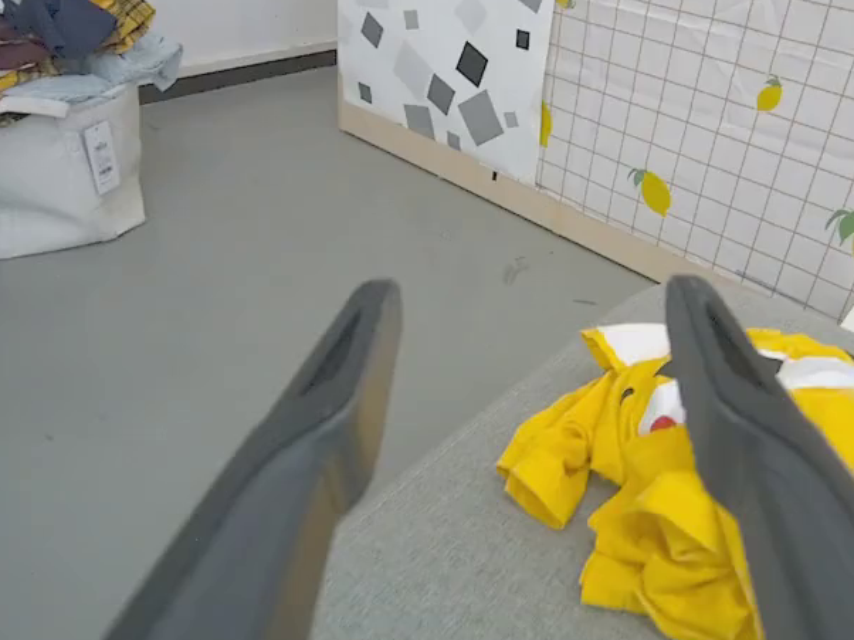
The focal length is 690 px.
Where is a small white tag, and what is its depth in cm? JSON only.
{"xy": [101, 149], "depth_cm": 108.2}
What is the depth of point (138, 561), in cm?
69.1
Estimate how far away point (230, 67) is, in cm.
178.6
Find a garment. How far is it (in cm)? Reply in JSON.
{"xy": [668, 561], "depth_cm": 27.6}
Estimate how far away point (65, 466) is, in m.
0.78
